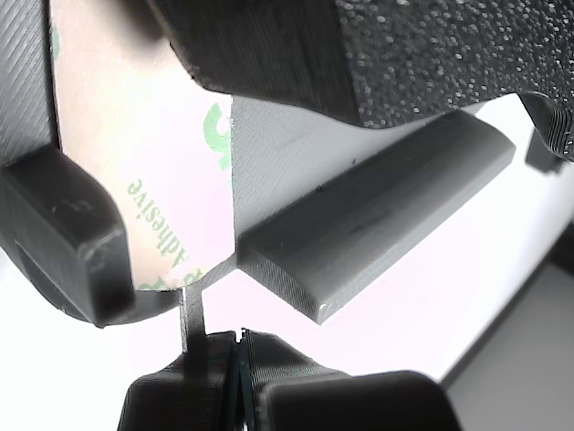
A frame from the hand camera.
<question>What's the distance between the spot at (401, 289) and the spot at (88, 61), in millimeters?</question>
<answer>335</answer>
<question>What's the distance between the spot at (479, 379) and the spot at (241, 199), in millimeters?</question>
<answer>725</answer>
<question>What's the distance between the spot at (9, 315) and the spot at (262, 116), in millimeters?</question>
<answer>76</answer>
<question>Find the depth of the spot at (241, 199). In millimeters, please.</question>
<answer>115</answer>
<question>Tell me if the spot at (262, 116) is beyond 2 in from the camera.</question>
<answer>Yep.</answer>
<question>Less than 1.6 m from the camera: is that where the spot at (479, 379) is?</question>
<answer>Yep.</answer>
